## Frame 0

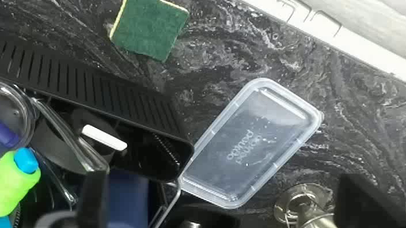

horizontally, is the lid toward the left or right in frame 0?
right
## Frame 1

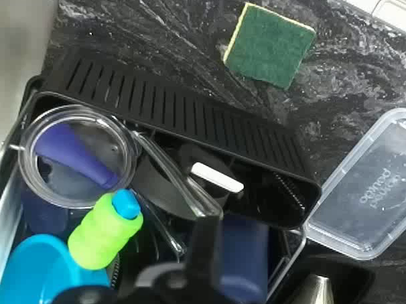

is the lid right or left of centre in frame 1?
right
